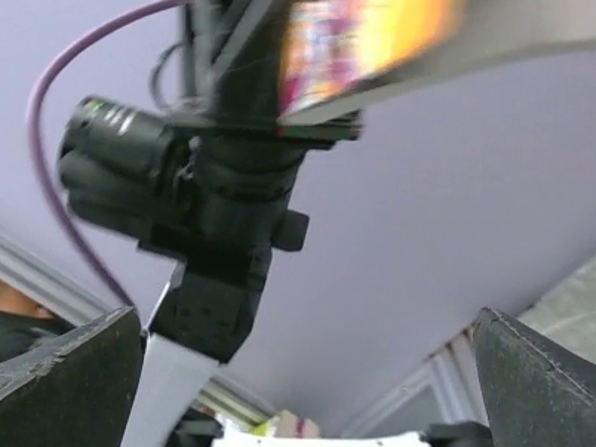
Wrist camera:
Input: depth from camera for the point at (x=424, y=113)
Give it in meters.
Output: Roughly 0.64 meters from the viewpoint.
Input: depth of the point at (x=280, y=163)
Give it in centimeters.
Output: Maybe 28 centimeters.
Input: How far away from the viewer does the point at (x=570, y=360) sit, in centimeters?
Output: 10 centimeters, roughly.
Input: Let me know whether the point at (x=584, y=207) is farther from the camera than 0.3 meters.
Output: Yes
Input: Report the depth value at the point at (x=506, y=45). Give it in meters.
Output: Around 0.09 meters.
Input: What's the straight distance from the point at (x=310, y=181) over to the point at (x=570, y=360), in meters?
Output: Just about 0.57 meters.
